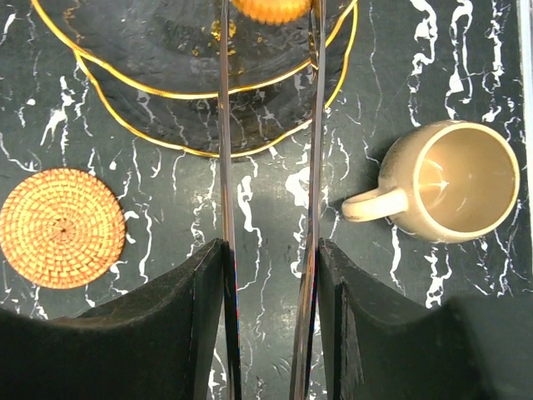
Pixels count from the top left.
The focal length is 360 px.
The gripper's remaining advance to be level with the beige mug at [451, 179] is 14.7 centimetres.
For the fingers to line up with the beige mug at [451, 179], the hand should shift 16.1 centimetres right.
